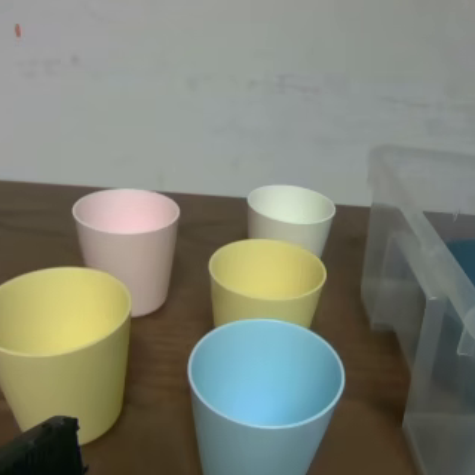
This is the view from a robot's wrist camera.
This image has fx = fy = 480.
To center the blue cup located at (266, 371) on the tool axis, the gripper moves 0.020 m to the left and 0.103 m down.
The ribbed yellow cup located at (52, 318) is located 0.248 m from the end effector's fingertips.
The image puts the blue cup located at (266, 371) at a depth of 0.277 m.
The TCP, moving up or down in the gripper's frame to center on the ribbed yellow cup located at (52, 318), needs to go 0.084 m down.
